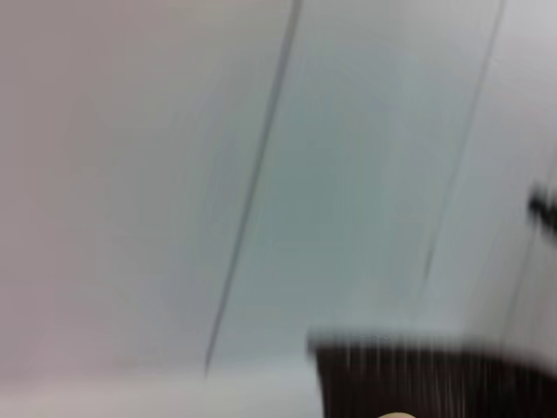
Query: Estimate the true distance between pixel (x=388, y=176) and pixel (x=410, y=246). Tell me briefly.
Result: ~12.5cm
Query: distance from camera to pixel (x=299, y=334)? Tell me briefly.
Result: 67.9cm from the camera.
Query: distance from pixel (x=299, y=334) to pixel (x=356, y=302)? Answer in a sentence.
Result: I get 9.7cm.
Query: So how much further back is pixel (x=265, y=203) than pixel (x=127, y=219), then? Tell me briefly.
Result: 8.4cm.
Query: Tell which is farther away: pixel (x=410, y=246) or pixel (x=184, y=242). Answer in a sentence.
Result: Pixel (x=410, y=246), it's more distant.
Query: Find the depth of pixel (x=356, y=302). Tell me briefly.
Result: About 72.3cm.
Query: Check whether the distance from the camera to pixel (x=388, y=176) exceeds 100cm. (Y/N)
Result: N
Query: Tell me how far it is between pixel (x=127, y=219) and pixel (x=184, y=242). Tell me briefly.
Result: About 6.7cm apart.
